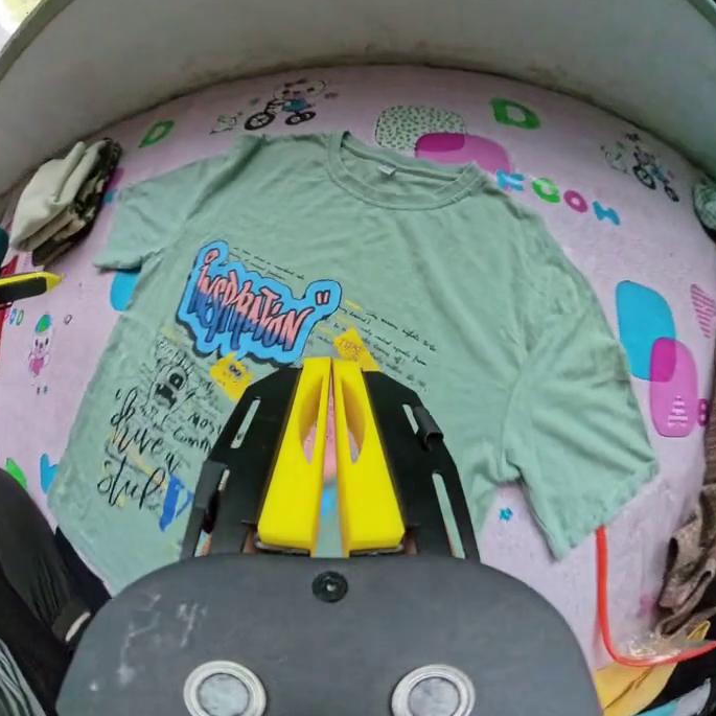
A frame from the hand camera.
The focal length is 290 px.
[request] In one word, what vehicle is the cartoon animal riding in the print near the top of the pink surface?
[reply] Bicycle
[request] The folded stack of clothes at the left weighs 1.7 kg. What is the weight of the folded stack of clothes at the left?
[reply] 1.7 kg
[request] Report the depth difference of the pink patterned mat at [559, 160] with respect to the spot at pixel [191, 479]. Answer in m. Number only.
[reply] 0.059
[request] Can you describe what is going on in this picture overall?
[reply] A light green garment with a colourful graphic on the front is spread out on a pink surface printed with letters, shapes and cartoon animals. A gripper with yellow fingers reaches in from the bottom of the view. Folded clothes sit at the left, and more fabric is at the right edge.
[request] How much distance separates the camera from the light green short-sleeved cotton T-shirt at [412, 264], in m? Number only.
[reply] 0.342
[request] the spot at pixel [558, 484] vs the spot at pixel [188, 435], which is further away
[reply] spot at pixel [188, 435]
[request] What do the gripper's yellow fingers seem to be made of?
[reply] Plastic, by the look of it
